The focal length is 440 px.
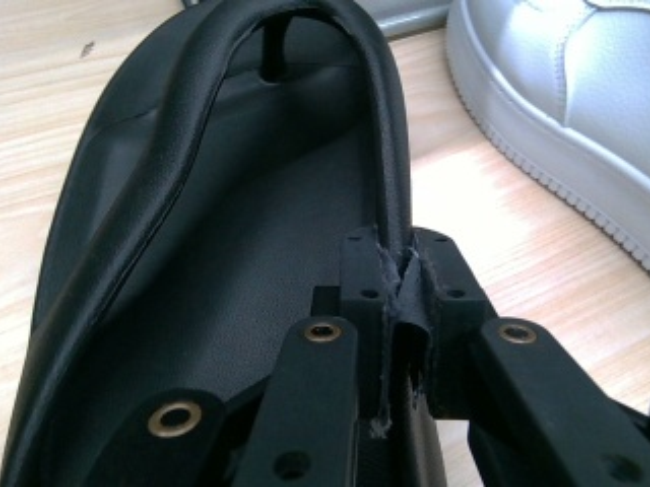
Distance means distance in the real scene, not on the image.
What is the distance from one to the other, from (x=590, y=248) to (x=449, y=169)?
0.071 m

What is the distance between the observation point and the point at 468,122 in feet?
0.738

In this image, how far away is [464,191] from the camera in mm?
199

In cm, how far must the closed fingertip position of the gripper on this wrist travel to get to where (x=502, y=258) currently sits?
8.7

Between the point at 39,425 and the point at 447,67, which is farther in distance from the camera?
the point at 447,67

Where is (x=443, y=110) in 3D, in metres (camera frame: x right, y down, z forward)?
(0.064, -0.071, 0.231)

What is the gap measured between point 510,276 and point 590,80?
0.083m

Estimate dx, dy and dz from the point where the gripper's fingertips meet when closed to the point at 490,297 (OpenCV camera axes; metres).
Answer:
(0.047, 0.014, 0.057)

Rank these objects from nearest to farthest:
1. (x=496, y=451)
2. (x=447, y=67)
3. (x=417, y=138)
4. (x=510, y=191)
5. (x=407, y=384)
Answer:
1. (x=496, y=451)
2. (x=407, y=384)
3. (x=510, y=191)
4. (x=417, y=138)
5. (x=447, y=67)

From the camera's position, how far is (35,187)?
212mm

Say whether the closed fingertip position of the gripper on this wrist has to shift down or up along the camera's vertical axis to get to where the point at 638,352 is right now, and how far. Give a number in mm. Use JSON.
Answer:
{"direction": "down", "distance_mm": 33}

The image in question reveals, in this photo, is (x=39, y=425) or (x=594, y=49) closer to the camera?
(x=39, y=425)

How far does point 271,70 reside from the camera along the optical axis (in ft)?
0.622

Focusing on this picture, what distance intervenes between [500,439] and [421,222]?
13.4 centimetres

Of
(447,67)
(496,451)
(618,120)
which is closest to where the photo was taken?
(496,451)

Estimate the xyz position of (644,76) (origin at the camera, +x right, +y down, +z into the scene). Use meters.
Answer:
(0.114, -0.060, 0.148)

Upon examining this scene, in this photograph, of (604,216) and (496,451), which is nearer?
(496,451)

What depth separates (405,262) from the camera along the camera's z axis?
0.101 m

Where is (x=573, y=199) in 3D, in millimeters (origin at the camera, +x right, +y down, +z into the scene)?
(110, -19, 187)

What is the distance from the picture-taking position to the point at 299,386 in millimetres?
61

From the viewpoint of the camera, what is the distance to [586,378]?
0.194ft

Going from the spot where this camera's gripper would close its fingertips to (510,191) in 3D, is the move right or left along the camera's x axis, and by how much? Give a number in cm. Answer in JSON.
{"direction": "right", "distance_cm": 6.8}

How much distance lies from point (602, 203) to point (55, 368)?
19.3 cm

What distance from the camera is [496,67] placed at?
0.201m

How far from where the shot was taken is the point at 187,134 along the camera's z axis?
10.8cm

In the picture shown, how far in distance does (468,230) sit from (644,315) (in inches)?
2.97
